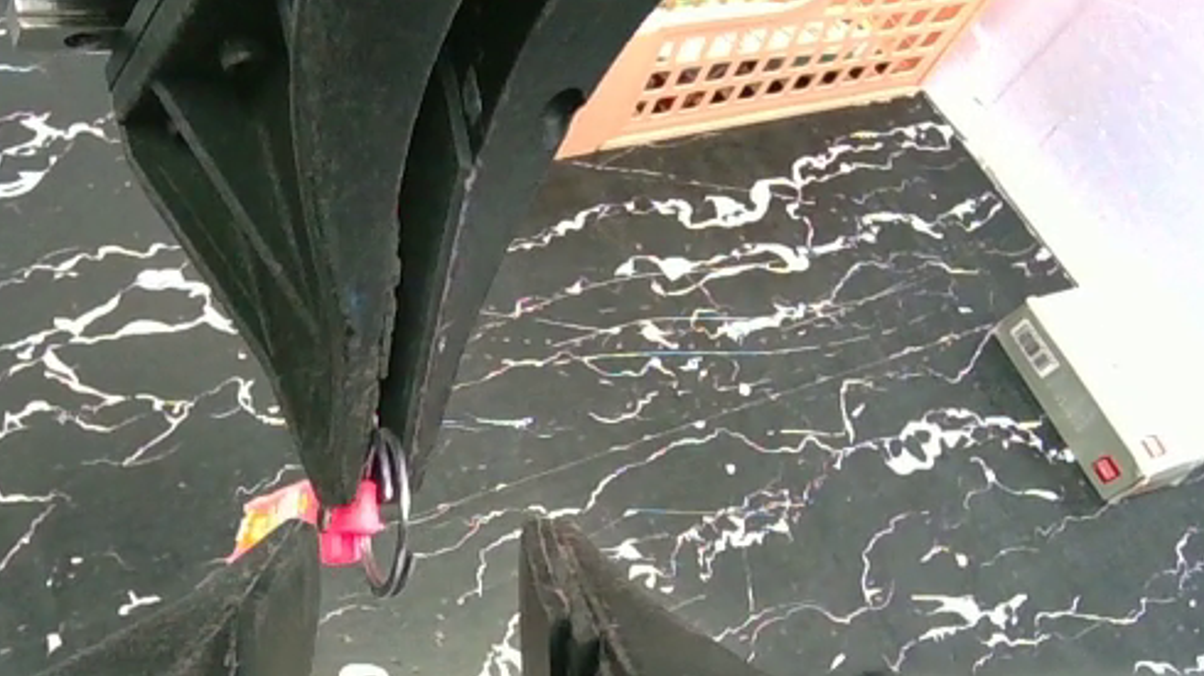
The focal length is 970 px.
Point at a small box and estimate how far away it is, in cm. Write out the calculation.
Position in the image: (1089, 360)
Edge pixels: (1055, 295), (1176, 483)
Span in the image = √((1176 − 1055)² + (483 − 295)²) = 224 px
Physical span ≈ 11.8 cm
Depth = focal length × physical span / span in the image = 970 × 11.8 / 224 = 51.1 cm
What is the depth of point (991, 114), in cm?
63.9
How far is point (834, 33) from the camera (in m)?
0.556
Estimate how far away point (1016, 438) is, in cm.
52.4
